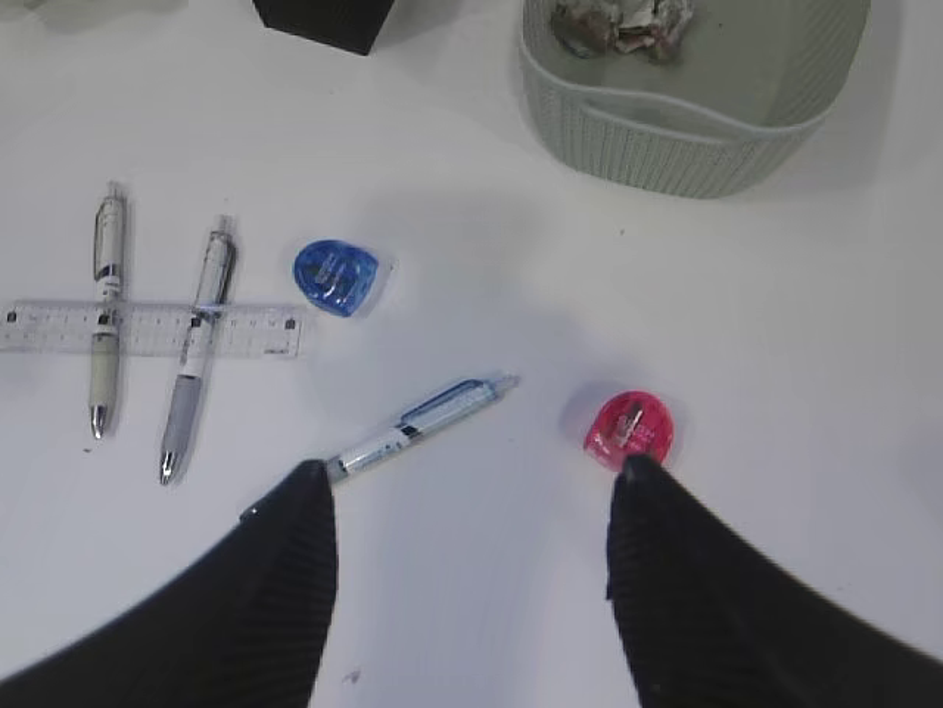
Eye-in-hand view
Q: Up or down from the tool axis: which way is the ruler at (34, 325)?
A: Down
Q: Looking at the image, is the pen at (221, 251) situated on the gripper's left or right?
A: Left
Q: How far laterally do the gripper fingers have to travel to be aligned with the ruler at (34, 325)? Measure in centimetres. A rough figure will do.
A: 23 centimetres to the left
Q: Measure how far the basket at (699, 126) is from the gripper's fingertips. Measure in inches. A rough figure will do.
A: 10 inches
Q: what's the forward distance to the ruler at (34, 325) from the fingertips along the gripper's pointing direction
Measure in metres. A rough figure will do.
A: 0.27 metres
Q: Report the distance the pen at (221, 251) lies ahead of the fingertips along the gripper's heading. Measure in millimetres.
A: 283 millimetres
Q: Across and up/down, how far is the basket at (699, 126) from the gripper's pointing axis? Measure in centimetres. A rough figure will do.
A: 11 centimetres to the right, then 2 centimetres up
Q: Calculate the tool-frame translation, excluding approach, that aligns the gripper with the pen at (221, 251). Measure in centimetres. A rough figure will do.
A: 13 centimetres to the left, then 5 centimetres down
